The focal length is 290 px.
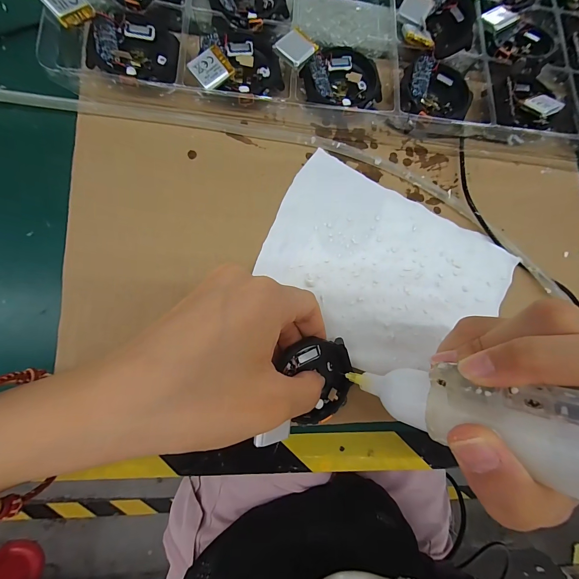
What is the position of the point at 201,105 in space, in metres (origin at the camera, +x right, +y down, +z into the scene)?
(-0.059, -0.124, 0.194)

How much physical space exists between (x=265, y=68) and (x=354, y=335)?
192 millimetres

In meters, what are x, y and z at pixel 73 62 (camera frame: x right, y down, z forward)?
(-0.134, -0.141, 0.178)

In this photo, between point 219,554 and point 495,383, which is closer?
point 495,383

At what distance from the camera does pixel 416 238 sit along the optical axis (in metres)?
0.20

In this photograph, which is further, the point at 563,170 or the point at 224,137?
the point at 563,170

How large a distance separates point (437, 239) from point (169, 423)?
0.20 meters

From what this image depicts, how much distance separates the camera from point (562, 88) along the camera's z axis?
23.4 cm

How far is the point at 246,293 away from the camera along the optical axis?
0.12 m

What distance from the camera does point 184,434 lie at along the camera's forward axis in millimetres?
106

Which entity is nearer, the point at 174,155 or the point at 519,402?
the point at 519,402

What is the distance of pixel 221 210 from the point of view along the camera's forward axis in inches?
7.51

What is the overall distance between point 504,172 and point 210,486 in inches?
15.56

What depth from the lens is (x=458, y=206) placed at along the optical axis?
212mm

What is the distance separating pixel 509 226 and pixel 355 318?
14.2 centimetres

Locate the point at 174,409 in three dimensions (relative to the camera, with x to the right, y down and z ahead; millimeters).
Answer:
(-41, 43, 104)

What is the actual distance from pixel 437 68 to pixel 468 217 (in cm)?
11.0

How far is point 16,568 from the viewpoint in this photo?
72.5 cm

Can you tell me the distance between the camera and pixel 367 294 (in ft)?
0.63

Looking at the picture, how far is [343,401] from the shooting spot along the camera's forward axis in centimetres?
17.4

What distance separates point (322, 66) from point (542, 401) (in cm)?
22.3

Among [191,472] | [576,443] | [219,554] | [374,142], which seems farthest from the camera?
[219,554]

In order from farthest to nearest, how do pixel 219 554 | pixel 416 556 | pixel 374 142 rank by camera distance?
1. pixel 416 556
2. pixel 219 554
3. pixel 374 142
